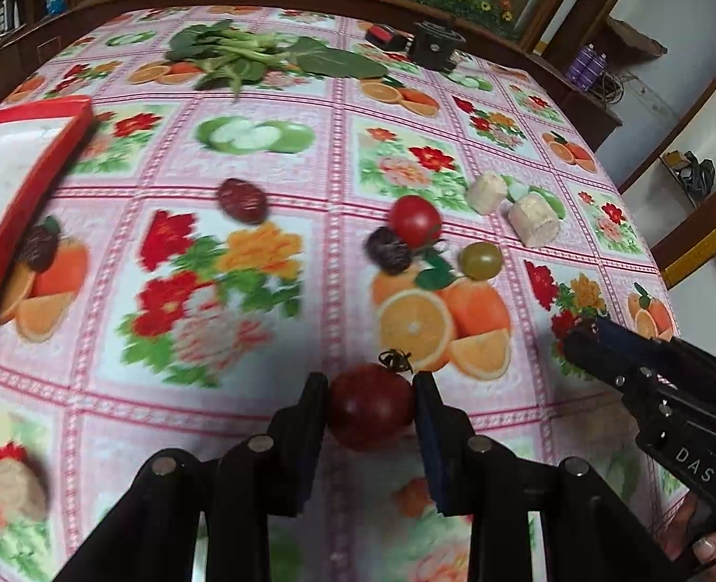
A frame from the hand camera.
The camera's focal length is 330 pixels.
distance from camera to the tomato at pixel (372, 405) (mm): 101
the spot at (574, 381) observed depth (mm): 175
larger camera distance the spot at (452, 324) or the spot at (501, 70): spot at (501, 70)
